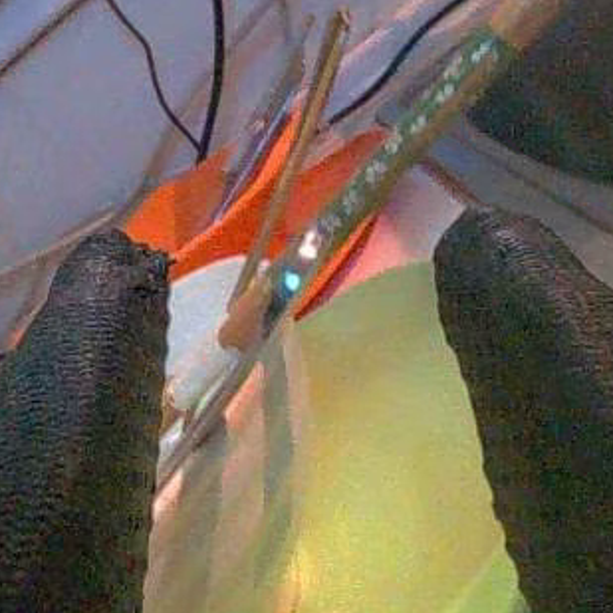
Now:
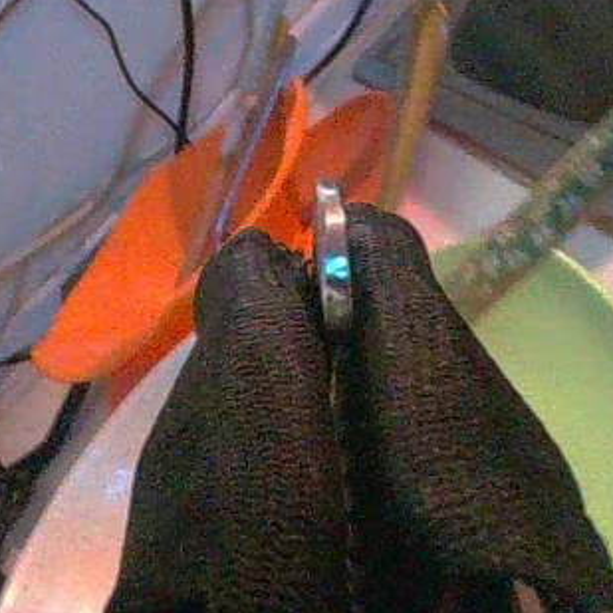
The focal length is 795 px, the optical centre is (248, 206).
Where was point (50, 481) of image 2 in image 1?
hidden
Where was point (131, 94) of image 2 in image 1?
[161, 111]
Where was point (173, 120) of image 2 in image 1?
[196, 139]
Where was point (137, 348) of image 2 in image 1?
hidden
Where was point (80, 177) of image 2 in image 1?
[104, 187]
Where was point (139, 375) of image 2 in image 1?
hidden
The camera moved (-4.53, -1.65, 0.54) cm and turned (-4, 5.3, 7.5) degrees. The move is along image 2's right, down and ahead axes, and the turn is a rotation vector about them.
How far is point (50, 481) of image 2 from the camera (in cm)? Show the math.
Match in image 1: hidden, so can't triangulate
Estimated depth ~ 45.3 cm
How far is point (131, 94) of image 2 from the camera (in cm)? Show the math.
Match in image 1: (161, 111)
Lens distortion: small
Without the rotation = (161, 111) rotated by (4, -5.3, -7.5) degrees = (69, 70)
Parallax in x = 69 - 131 = -62 px
Pixels from centre = 69 - 248 = -179 px
Depth = (focal length * move right - pixels from centre * move ahead) / parallax = (795 * (-4.53) - (-179) * 0.54) / (-62) = (-3601.35 - (-96.66)) / (-62) = -3504.69 / (-62) = 56.5 cm
